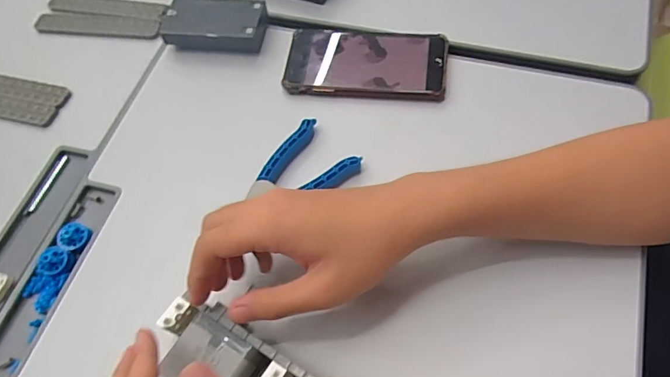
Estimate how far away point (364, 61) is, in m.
0.42
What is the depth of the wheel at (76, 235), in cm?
38.1
